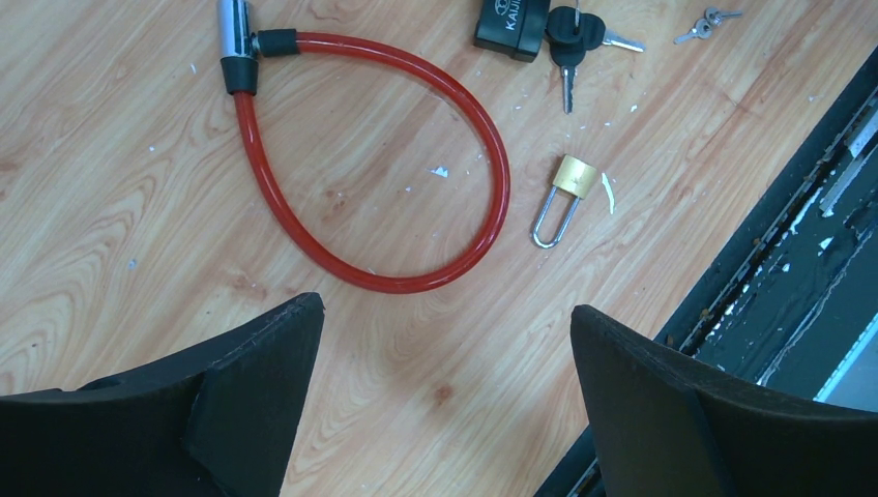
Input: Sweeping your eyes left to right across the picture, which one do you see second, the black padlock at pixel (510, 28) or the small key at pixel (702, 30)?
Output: The small key.
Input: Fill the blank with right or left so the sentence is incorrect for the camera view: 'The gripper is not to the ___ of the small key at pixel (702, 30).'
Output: Left.
